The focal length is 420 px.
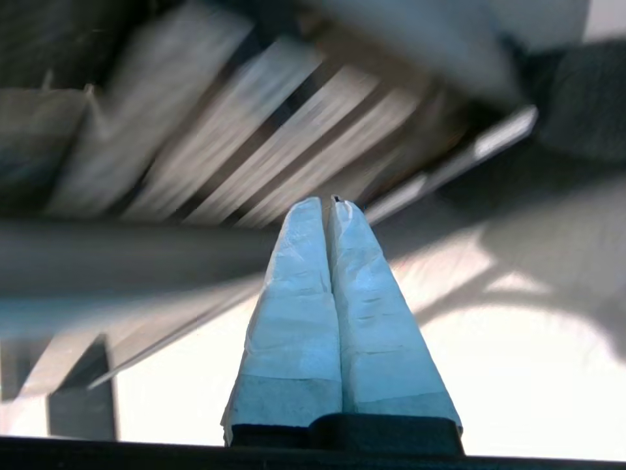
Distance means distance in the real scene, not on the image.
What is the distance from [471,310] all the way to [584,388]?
2.01 inches

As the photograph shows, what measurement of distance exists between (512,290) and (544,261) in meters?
0.018

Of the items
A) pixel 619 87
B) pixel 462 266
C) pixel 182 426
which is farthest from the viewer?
pixel 182 426

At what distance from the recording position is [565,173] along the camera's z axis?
6.79 inches

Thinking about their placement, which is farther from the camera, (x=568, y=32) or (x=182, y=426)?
(x=182, y=426)

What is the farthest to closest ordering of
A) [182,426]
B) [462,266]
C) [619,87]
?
[182,426], [462,266], [619,87]

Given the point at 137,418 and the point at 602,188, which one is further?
the point at 137,418

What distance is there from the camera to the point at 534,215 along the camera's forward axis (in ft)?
0.597

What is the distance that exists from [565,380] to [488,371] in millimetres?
30

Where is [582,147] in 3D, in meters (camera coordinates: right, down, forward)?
(0.103, -0.034, 0.167)

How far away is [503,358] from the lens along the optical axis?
0.620 ft

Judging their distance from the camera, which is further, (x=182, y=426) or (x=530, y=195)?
(x=182, y=426)

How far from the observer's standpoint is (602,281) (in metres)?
0.166

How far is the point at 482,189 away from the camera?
0.195 metres

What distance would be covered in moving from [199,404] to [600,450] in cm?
28.9

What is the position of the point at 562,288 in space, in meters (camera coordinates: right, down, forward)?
(0.100, 0.022, 0.175)

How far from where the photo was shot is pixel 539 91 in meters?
0.179

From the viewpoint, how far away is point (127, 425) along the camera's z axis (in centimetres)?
45.7

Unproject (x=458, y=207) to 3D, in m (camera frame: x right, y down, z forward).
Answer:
(0.068, -0.013, 0.202)

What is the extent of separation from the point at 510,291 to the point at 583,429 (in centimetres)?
5.8

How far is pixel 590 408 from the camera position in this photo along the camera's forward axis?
167mm

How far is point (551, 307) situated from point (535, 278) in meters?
0.013

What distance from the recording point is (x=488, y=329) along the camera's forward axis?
0.636 ft
